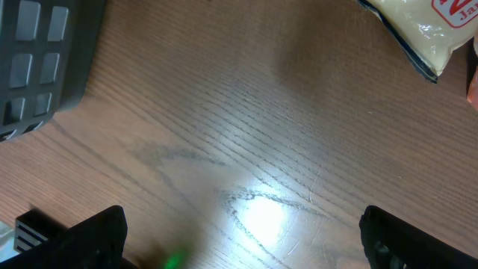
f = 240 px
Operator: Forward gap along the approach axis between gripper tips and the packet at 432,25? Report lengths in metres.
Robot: Roughly 0.074 metres.
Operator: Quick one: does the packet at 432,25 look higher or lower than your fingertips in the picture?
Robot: Higher.
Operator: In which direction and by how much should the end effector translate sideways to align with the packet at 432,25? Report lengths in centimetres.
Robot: 10.5 centimetres to the right.
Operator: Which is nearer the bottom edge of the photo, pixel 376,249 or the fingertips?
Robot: Pixel 376,249.
